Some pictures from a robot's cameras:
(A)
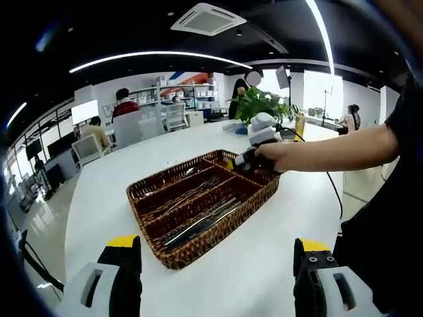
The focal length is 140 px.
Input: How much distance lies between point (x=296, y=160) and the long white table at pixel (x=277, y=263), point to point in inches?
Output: 7.5 in
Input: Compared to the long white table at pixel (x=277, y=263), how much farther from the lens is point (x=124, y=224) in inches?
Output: 3.4 in
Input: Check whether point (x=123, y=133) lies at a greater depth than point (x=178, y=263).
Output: Yes
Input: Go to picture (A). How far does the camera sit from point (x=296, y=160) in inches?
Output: 9.5 in
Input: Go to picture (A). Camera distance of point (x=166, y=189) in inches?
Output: 12.9 in
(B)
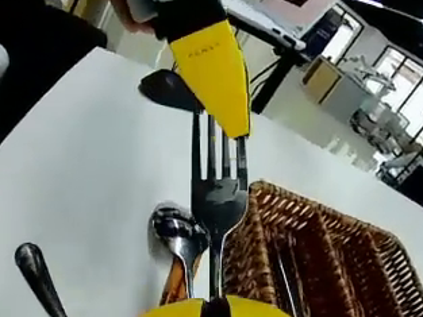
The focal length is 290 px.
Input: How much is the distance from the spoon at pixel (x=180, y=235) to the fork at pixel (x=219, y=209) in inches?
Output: 3.6 in
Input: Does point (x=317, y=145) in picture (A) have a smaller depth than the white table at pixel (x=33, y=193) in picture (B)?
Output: No
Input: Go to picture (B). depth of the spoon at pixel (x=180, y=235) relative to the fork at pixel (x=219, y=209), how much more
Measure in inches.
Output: 3.2 in
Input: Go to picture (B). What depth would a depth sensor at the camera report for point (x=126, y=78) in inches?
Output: 15.2 in
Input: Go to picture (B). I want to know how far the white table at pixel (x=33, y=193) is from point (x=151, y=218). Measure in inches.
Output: 3.8 in
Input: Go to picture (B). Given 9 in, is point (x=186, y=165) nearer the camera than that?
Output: No
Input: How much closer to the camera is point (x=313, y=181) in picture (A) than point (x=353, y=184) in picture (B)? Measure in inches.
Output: 5.4 in
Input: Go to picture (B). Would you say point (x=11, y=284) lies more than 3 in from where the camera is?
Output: Yes
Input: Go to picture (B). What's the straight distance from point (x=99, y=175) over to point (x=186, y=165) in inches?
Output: 4.0 in
